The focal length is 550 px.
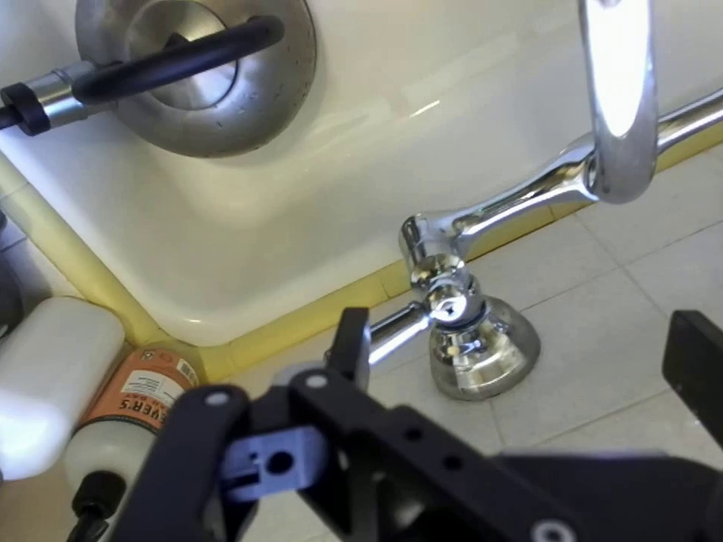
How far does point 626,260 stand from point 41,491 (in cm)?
44.7

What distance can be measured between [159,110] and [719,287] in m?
0.40

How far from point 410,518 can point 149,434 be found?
0.35 metres

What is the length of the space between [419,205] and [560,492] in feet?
1.41

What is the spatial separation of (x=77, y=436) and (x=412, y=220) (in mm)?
268

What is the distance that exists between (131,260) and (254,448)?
1.330 ft

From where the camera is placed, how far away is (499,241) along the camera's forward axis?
450mm

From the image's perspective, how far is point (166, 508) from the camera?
0.277 ft

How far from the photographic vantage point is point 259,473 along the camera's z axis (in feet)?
0.38

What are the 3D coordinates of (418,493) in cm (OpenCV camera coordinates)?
(0.8, 3.2, 8.0)

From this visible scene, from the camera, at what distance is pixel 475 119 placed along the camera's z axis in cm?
55.0

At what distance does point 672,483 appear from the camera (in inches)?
3.37

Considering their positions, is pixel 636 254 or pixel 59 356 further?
pixel 59 356

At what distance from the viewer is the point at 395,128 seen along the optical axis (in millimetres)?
569

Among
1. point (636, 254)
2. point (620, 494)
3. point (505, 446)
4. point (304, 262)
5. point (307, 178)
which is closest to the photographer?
point (620, 494)

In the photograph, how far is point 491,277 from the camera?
0.42 meters

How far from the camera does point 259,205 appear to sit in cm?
60.5

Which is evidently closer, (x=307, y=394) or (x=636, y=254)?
(x=307, y=394)

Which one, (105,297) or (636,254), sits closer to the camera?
(636,254)

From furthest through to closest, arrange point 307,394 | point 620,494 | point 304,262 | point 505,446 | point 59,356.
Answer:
point 304,262 > point 59,356 > point 505,446 > point 307,394 > point 620,494

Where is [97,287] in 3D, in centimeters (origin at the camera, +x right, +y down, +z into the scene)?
(-20.9, 1.4, 46.2)

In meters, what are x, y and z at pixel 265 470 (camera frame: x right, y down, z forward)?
(-0.019, 0.041, 0.115)

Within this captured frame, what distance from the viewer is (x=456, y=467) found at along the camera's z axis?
0.08 m
